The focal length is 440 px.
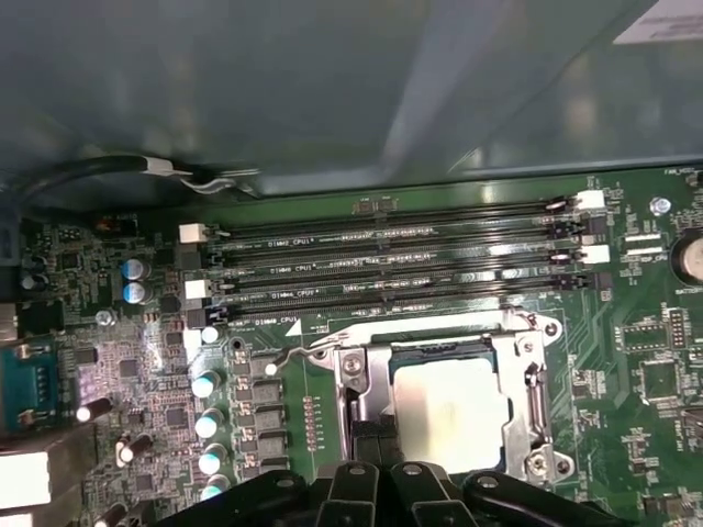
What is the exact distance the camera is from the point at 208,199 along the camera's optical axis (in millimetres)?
167

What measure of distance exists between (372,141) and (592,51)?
0.061 meters

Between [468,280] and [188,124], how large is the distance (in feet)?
0.383

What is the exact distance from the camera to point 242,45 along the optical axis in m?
0.072

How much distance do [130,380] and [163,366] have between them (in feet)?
0.046

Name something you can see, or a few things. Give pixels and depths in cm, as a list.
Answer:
- silvery cpu cover [535, 404]: 16.9 cm

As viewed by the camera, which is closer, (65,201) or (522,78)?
(522,78)

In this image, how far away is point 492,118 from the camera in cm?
11.1

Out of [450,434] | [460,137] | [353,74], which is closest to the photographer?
[353,74]

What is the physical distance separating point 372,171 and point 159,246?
88mm

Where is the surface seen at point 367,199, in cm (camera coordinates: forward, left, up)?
(17.2, -0.7, 2.7)

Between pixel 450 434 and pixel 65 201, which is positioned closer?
pixel 65 201

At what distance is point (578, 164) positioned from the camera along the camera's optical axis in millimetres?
172

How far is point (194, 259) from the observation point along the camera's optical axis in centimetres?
15.4

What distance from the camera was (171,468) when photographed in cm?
16.8

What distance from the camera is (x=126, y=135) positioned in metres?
0.108

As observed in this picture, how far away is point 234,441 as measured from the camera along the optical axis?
169 mm

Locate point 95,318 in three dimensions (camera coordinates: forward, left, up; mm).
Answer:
(168, 99, -20)
